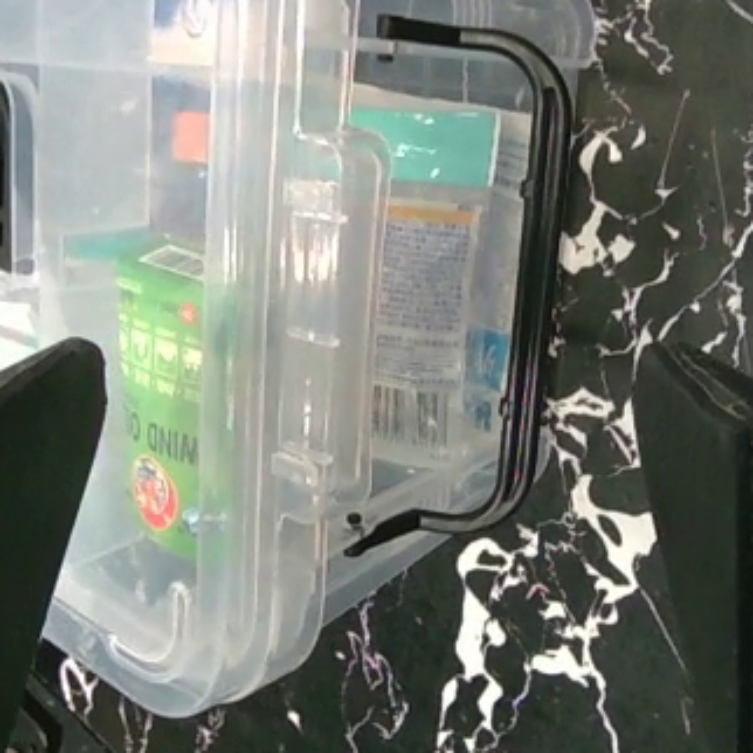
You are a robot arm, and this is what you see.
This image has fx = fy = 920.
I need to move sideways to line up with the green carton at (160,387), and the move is 1.6 in to the left.
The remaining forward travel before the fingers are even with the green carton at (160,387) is 0.4 in.
